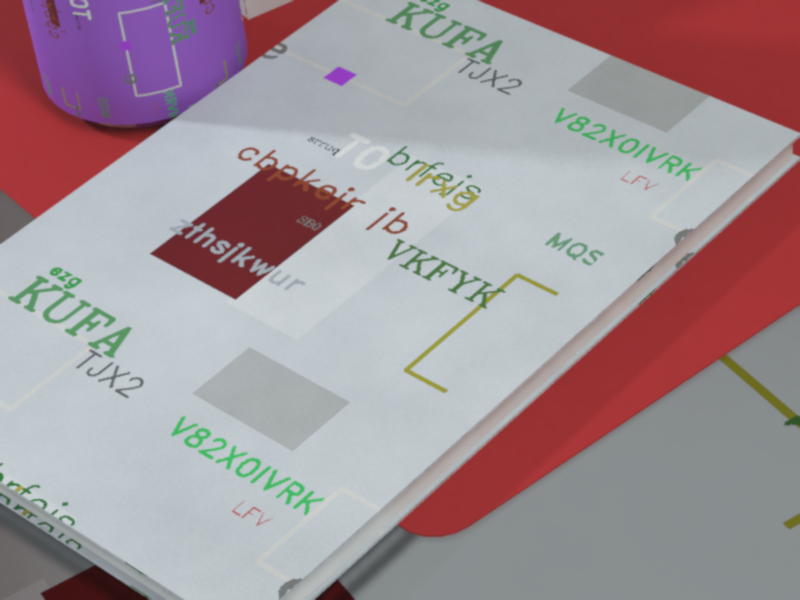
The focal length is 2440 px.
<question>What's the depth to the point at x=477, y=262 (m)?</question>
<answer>0.686 m.</answer>
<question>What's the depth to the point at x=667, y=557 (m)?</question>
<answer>0.610 m.</answer>
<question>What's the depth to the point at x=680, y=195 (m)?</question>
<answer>0.699 m.</answer>
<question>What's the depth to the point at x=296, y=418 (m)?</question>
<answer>0.646 m.</answer>
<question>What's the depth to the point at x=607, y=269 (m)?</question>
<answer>0.678 m.</answer>
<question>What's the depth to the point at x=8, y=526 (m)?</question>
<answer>0.641 m.</answer>
